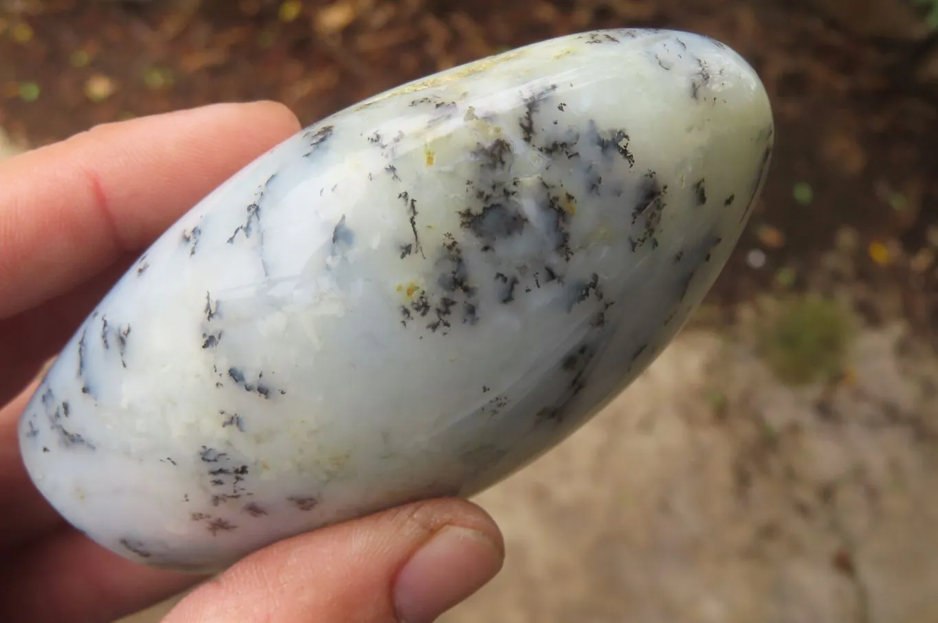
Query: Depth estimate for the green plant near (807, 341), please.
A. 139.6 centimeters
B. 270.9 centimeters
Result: A
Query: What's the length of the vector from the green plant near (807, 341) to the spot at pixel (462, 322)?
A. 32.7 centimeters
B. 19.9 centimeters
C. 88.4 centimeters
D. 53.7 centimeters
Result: C
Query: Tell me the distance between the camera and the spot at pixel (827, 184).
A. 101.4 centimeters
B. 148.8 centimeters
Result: B
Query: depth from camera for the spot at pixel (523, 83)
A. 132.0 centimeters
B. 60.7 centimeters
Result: B
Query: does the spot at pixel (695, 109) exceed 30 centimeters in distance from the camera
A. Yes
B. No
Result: A
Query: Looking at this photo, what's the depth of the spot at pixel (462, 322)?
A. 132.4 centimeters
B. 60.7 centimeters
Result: B
